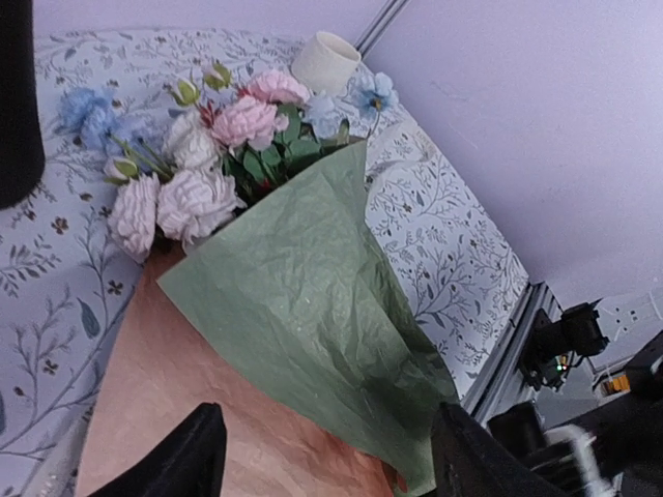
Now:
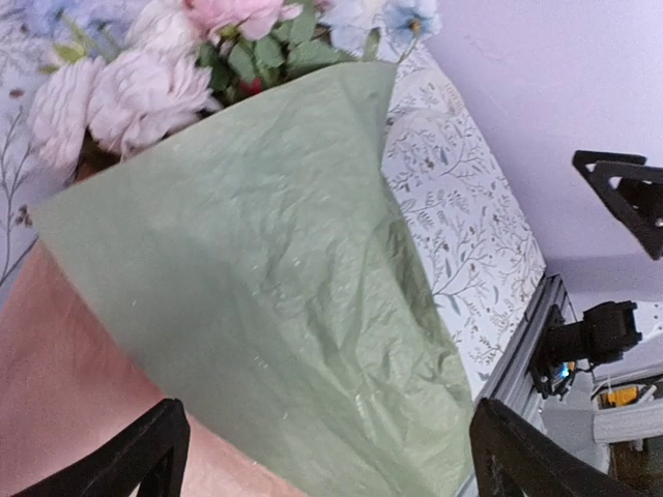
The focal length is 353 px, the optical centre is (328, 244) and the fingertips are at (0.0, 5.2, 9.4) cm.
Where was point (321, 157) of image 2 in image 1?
[316, 230]
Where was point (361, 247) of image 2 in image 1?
[349, 286]
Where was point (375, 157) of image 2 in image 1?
[353, 223]
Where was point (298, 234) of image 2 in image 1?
[307, 282]
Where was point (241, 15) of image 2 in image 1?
[249, 135]
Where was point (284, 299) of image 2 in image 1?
[302, 325]
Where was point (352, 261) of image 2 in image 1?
[345, 296]
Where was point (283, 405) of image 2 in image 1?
[313, 390]
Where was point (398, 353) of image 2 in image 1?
[387, 356]
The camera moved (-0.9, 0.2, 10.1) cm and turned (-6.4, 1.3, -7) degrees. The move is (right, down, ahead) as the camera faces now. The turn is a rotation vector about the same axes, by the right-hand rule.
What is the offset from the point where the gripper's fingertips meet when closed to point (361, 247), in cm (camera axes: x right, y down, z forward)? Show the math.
Match in image 1: (349, 286)
Lens distortion: too large to triangulate
Depth by eye ≈ 20.1 cm
Right of the camera = (x - centre x) * depth / focal length = (361 - 328) * 20.1 / 353 = 1.9 cm
Down from the camera = (y - centre y) * depth / focal length = (247 - 244) * 20.1 / 353 = 0.2 cm
From the fingertips = (right, down, depth) - fingertips = (1.9, 0.2, 20.1) - (0.0, 5.2, 9.4) = (1.9, -5.0, 10.7) cm
Would the fingertips close on that exact spot? no
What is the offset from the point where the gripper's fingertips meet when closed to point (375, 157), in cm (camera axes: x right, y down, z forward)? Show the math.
Match in image 1: (353, 223)
Lens distortion: too large to triangulate
Depth by eye ≈ 21.8 cm
Right of the camera ≈ 3.0 cm
Down from the camera ≈ -5.5 cm
From the fingertips = (right, down, depth) - fingertips = (3.0, -5.5, 21.8) - (0.0, 5.2, 9.4) = (3.0, -10.7, 12.4) cm
Would the fingertips close on that exact spot? no
